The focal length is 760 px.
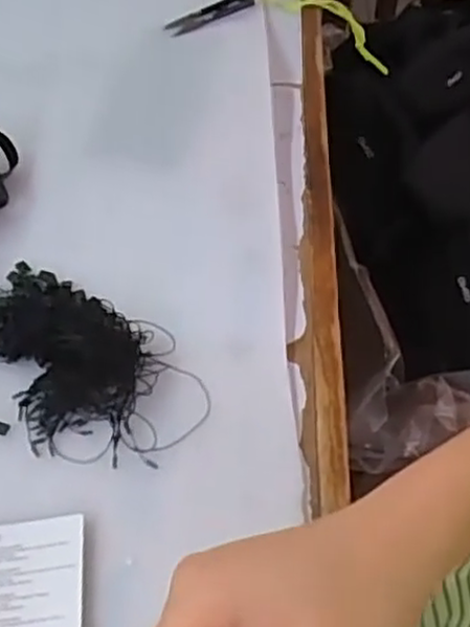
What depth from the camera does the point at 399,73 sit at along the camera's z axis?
79.7 centimetres

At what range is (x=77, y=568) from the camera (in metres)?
0.39

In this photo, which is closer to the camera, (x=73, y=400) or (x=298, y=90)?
(x=73, y=400)

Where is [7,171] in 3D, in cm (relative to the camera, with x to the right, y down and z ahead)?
(-16.6, -10.5, 56.2)

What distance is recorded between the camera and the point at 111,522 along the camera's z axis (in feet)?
1.34

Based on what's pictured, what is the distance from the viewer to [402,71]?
79.7 cm

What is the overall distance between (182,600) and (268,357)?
242 mm

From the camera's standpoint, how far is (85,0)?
77.4cm

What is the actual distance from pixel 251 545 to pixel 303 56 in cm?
49.5

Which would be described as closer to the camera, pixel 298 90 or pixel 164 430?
pixel 164 430

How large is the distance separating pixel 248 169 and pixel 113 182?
0.330ft

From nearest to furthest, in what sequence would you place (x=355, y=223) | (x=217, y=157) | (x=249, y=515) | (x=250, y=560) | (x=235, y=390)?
(x=250, y=560) < (x=249, y=515) < (x=235, y=390) < (x=217, y=157) < (x=355, y=223)

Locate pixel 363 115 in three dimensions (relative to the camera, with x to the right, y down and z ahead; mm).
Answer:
(138, -212, 801)

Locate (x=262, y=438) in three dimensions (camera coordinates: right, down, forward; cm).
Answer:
(1.6, 7.1, 44.1)

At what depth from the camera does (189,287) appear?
50.3 cm

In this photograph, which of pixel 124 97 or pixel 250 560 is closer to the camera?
pixel 250 560

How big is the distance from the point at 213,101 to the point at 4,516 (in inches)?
14.03

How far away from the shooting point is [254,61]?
63.7cm

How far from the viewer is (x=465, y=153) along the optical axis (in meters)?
0.83

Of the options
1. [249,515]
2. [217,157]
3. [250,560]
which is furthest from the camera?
[217,157]

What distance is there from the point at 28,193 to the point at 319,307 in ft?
0.73

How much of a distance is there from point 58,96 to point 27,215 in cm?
15.1

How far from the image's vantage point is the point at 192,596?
244 mm
